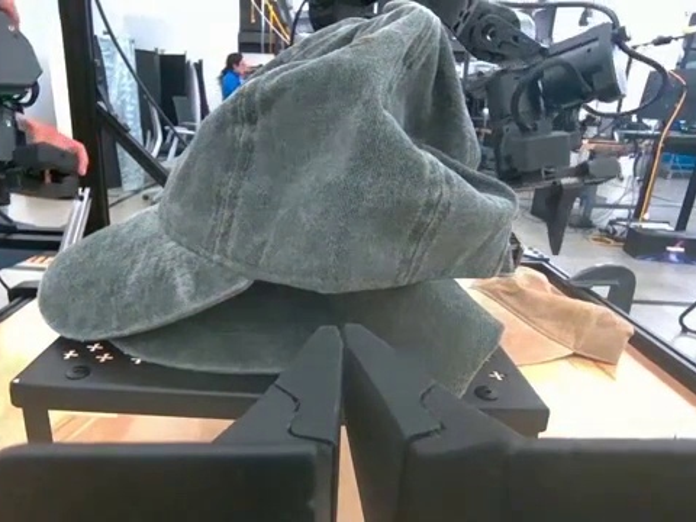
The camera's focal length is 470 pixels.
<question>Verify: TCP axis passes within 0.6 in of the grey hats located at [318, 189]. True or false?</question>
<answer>false</answer>
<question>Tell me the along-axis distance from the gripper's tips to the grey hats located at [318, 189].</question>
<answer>54 mm</answer>
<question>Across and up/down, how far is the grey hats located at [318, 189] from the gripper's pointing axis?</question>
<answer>5 mm to the left; 25 mm up</answer>
